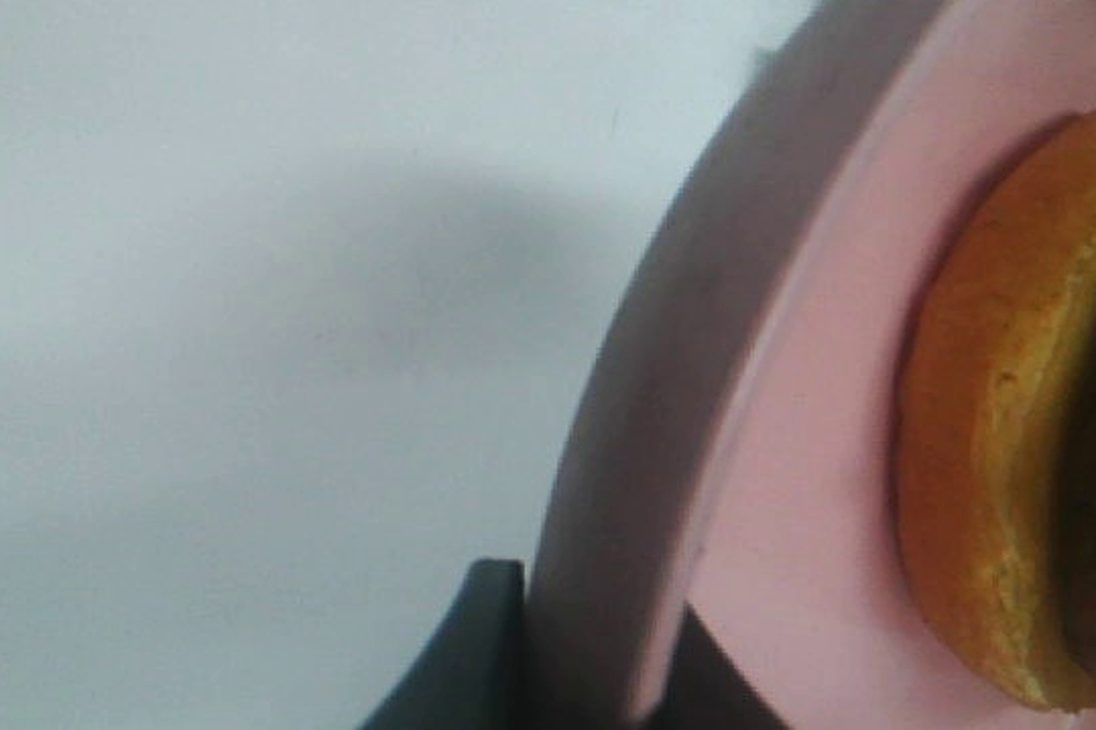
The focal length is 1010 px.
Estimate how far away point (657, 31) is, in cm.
36.0
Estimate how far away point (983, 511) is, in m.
0.139
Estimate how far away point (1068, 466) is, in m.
0.139
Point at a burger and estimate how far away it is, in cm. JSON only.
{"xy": [1011, 450], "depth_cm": 13.6}
